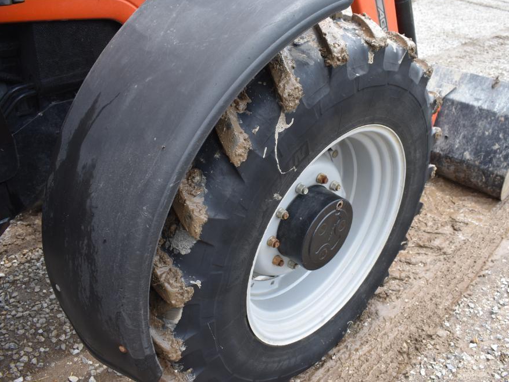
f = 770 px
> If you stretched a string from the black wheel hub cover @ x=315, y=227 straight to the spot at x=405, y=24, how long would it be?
127 cm.
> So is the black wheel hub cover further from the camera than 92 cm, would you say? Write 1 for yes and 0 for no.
1
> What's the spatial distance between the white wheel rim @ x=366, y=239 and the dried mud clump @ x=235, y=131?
92 cm.
